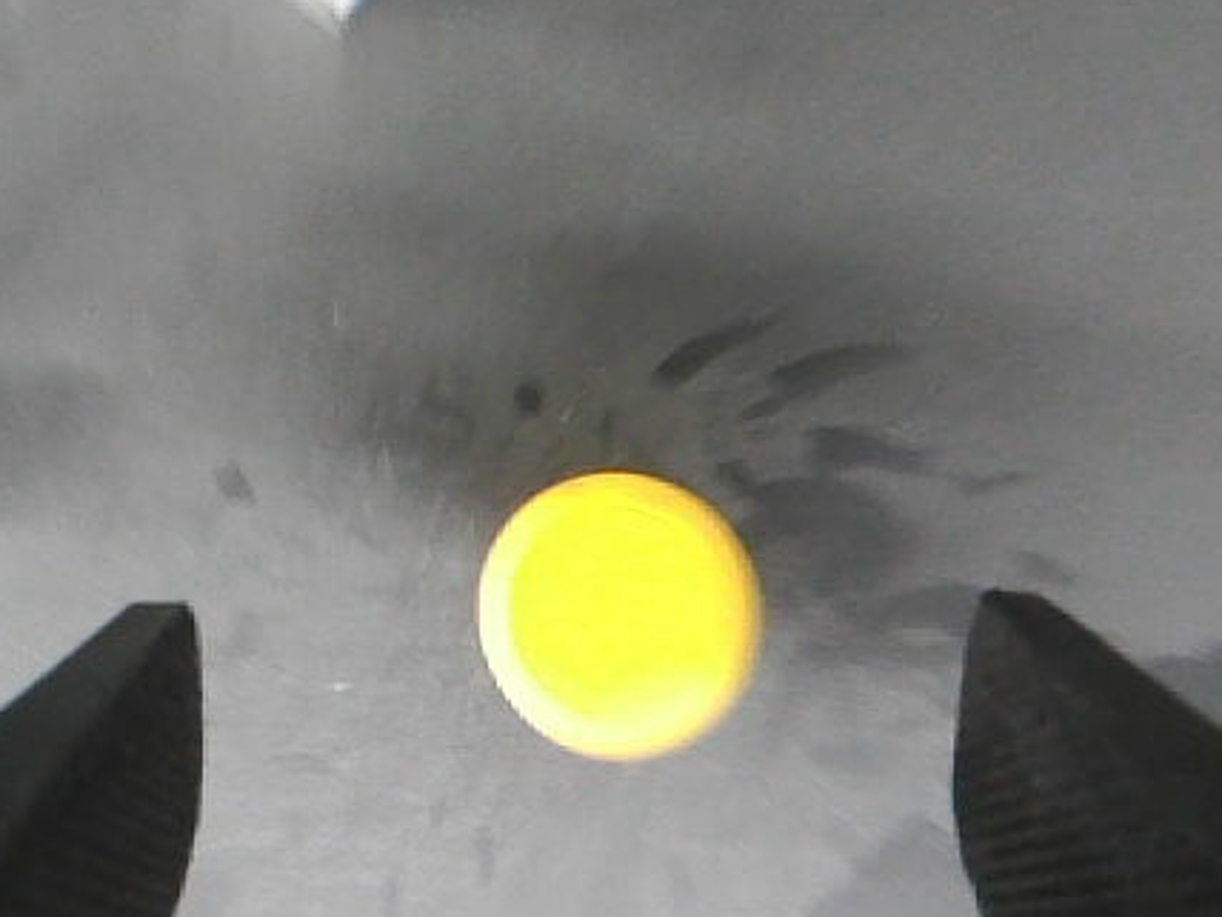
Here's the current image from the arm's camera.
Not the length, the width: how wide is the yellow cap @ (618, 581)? 3.9cm
